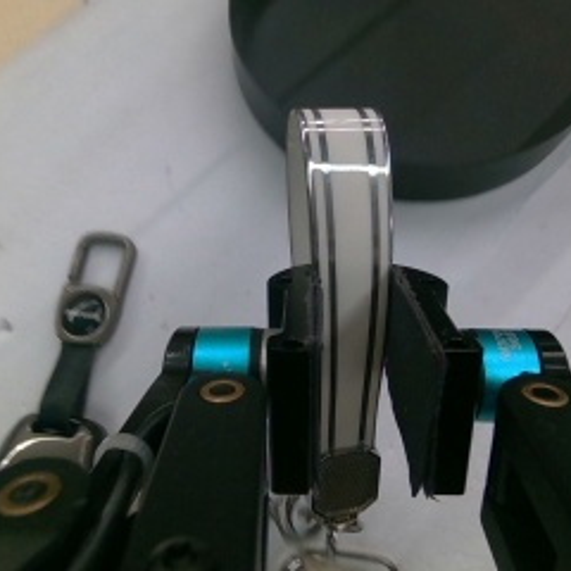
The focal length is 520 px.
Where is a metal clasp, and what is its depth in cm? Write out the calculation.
Position in the image: (89, 303)
Endpoints: (79, 343), (111, 233)
Size in pixels = √((111 − 79)² + (343 − 233)²) = 115 px
True size ≈ 4.2 cm
Distance from the camera = focal length × true size ÷ size in pixels = 520 × 4.2 ÷ 115 = 19.0 cm
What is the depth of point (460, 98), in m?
0.211
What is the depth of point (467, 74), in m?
0.214
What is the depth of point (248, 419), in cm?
6.5
